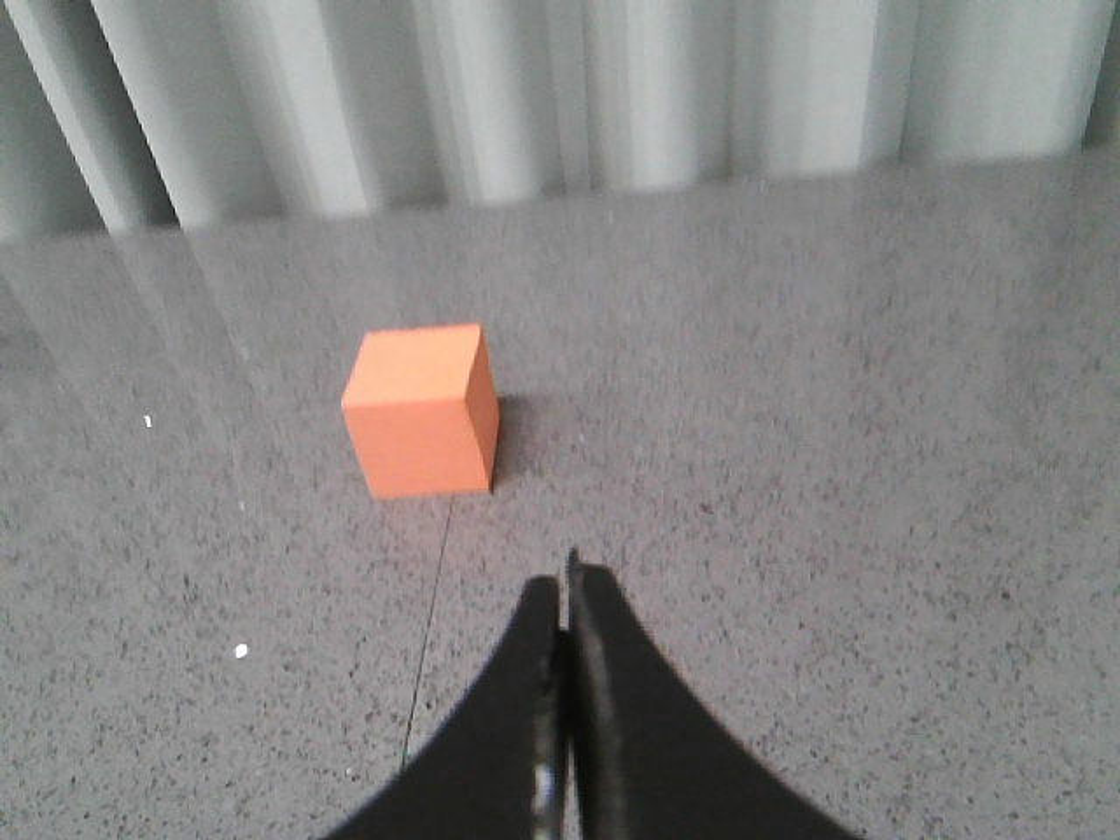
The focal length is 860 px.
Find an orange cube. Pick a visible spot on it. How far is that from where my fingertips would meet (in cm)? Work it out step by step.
Where the fingertips would meet: pixel (576, 636), depth: about 11.7 cm
Orange cube: pixel (417, 401), depth: about 39.4 cm
Forward = object depth - fingertip depth = 39.4 - 11.7 = 27.7 cm
Right of the fingertips: about -6.6 cm
Down from the fingertips: about -3.1 cm
Straight-line distance = sqrt(forward^2 + right^2 + down^2) = sqrt(27.7^2 + (-6.6)^2 + (-3.1)^2) = 28.6 cm
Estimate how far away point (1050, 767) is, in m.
0.295
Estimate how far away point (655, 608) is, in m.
0.363
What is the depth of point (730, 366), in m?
0.487
